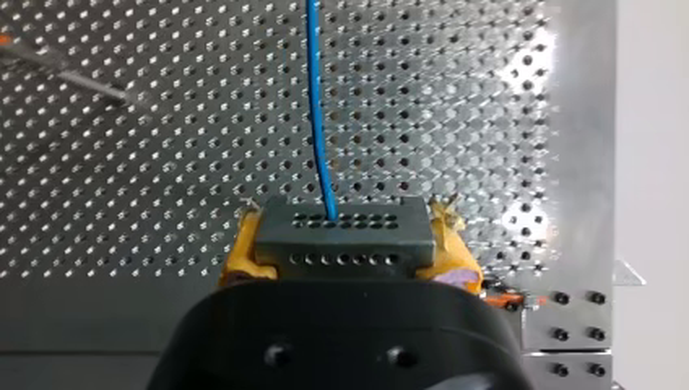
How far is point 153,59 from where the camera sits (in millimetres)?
416

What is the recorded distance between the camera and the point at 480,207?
407mm

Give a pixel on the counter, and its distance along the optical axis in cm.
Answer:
(122, 163), 42.1 cm

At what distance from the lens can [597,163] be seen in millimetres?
400

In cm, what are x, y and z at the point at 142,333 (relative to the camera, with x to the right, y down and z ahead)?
(-17.6, 11.7, 42.8)

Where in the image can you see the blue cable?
(316, 104)

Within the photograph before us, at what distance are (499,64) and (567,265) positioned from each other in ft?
0.577

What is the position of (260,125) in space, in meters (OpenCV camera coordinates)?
(-0.070, -0.063, 0.412)

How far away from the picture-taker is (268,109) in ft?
1.349

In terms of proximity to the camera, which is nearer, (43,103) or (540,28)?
(540,28)

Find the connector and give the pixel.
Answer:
[342, 223]

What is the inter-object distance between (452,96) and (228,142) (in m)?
0.192

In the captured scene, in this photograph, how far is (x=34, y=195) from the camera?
428 mm

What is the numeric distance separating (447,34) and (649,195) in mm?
215

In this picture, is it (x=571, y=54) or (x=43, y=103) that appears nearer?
(x=571, y=54)

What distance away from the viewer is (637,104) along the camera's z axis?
402mm

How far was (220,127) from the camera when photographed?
0.415m

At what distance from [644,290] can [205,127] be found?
17.32 inches

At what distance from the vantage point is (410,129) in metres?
0.406
